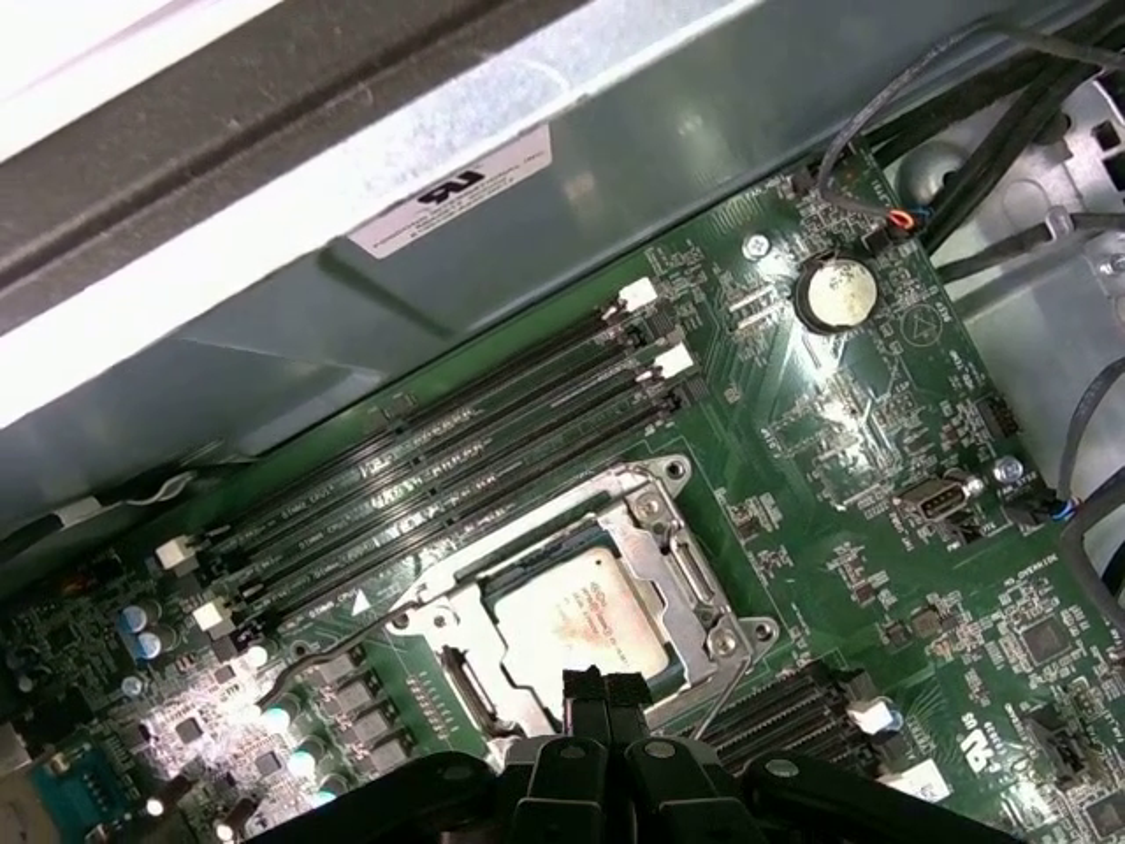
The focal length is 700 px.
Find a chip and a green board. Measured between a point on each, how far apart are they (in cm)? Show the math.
Chip: pixel (1045, 640), depth ≈ 20.9 cm
Green board: pixel (811, 431), depth ≈ 20.7 cm
Gap across the image ≈ 9.6 cm
Depth gap = 20.9 - 20.7 = 0.2 cm
Total distance = √(gap across the image² + depth gap²) = √(9.6² + 0.2²) = 9.6 cm
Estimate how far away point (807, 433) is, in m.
0.21
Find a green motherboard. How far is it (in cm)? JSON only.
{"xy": [732, 473], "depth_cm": 20.8}
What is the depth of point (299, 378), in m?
0.16
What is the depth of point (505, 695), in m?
0.20
